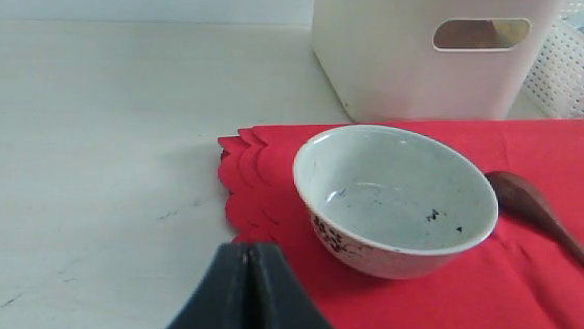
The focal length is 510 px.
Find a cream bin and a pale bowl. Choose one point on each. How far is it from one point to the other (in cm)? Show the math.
Cream bin: at (417, 62), depth ≈ 41.7 cm
Pale bowl: at (395, 199), depth ≈ 39.6 cm
Gap in the image plane ≈ 11.1 cm
Depth gap = 41.7 - 39.6 = 2.1 cm
Straight-line distance = sqrt(gap in the image plane^2 + depth gap^2) = sqrt(11.1^2 + 2.1^2) = 11.3 cm
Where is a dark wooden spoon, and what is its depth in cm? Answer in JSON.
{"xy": [532, 203], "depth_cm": 37.8}
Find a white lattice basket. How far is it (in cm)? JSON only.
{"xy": [563, 72], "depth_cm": 50.0}
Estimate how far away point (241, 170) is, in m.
0.40
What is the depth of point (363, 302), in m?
0.32
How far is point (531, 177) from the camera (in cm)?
41.8
